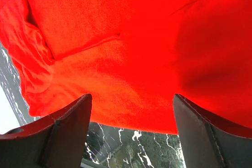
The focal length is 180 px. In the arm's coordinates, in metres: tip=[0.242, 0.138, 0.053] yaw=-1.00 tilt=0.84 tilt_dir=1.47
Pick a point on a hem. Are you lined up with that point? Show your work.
Hem: pixel (136, 114)
Where the gripper would land, going straight down: (158, 83)
Error right in the picture: about -0.026 m
Error up in the picture: about -0.048 m
Picture right, in the arm's axes = (cos(yaw), sin(yaw)) = (cos(-1.00), sin(-1.00)) = (0.540, -0.841)
Picture up, in the arm's axes = (-sin(yaw), cos(yaw)) = (0.841, 0.540)
Move = error right * picture right + error up * picture up = -0.026 * (0.540, -0.841) + (-0.048) * (0.841, 0.540) = (-0.054, -0.004) m
New position = tip + move = (0.242, 0.138) + (-0.054, -0.004) = (0.188, 0.134) m
Length of the move = sqrt((-0.054)^2 + (-0.004)^2) = 0.054 m
Lined up (within 0.02 m)? 0.054 >= 0.02, so no
